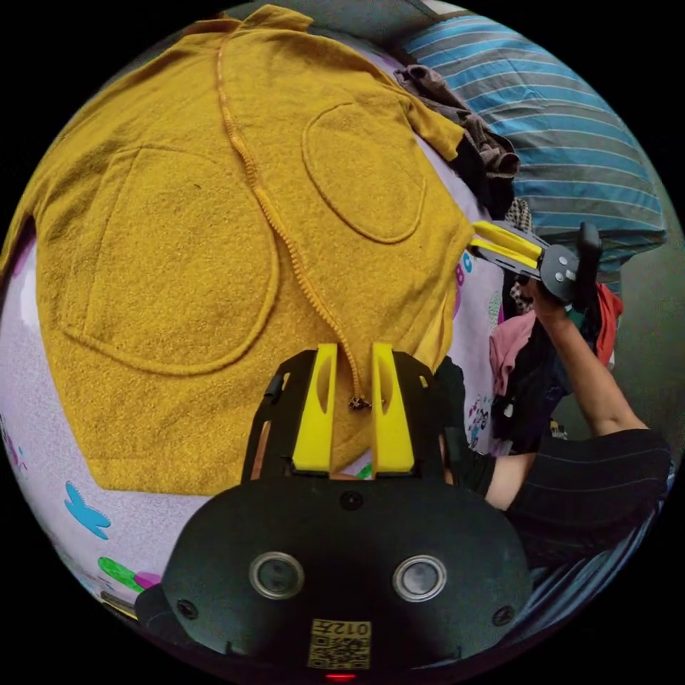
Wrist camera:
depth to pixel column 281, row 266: 6.4 inches.
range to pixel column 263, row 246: 5.9 inches.
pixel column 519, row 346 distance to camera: 18.4 inches.
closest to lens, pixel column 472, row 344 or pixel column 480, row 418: Pixel column 472, row 344.
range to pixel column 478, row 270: 16.9 inches.
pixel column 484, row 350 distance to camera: 18.4 inches.
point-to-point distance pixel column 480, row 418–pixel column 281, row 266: 25.1 inches.
